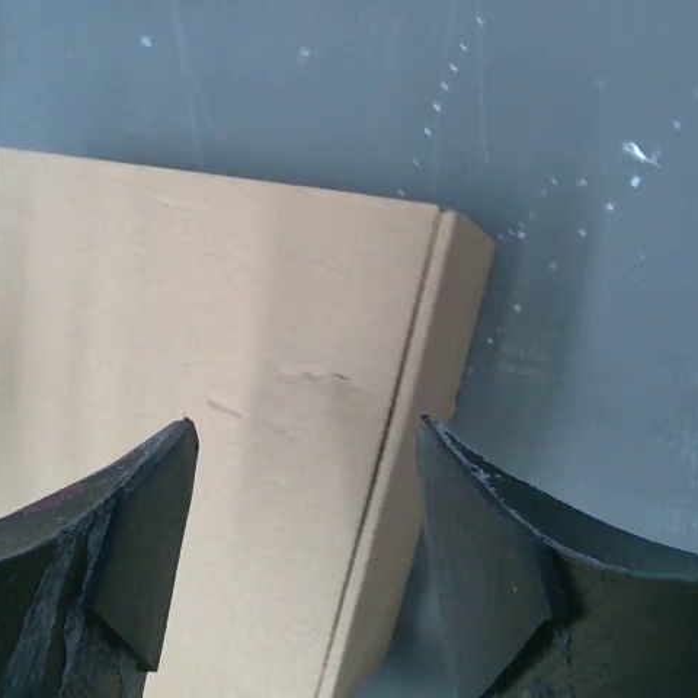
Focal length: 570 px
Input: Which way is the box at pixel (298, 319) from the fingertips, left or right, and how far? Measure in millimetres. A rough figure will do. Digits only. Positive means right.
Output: -4
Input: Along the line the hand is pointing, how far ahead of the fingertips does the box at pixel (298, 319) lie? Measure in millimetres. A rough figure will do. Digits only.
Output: 59
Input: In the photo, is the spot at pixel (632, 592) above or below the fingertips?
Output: below
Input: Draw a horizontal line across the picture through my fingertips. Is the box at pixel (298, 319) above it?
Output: yes
